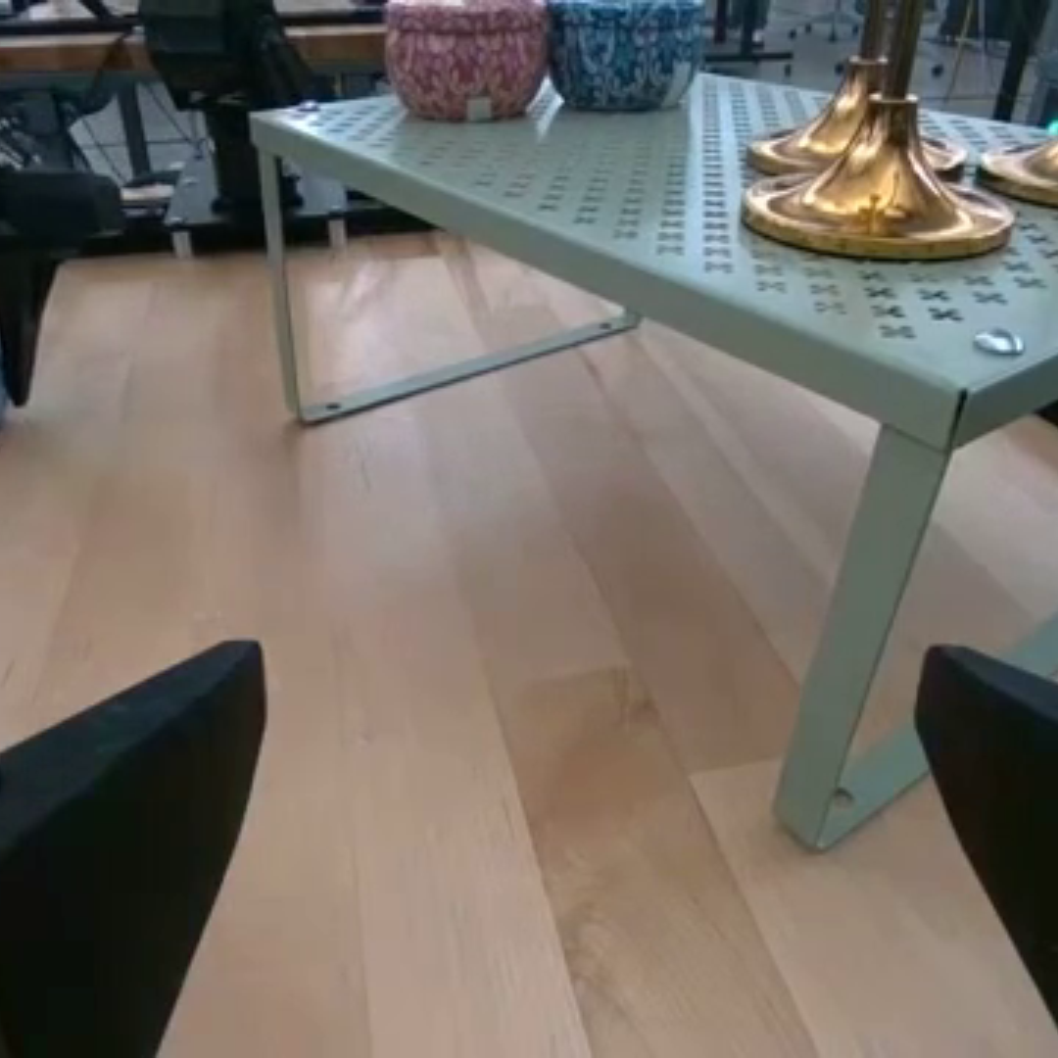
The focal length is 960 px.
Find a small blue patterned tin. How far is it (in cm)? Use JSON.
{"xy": [624, 63], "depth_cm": 36.4}
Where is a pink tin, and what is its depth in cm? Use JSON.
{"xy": [468, 60], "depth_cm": 35.0}
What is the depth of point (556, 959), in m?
0.22
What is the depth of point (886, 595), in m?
0.20
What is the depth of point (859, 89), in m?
0.26
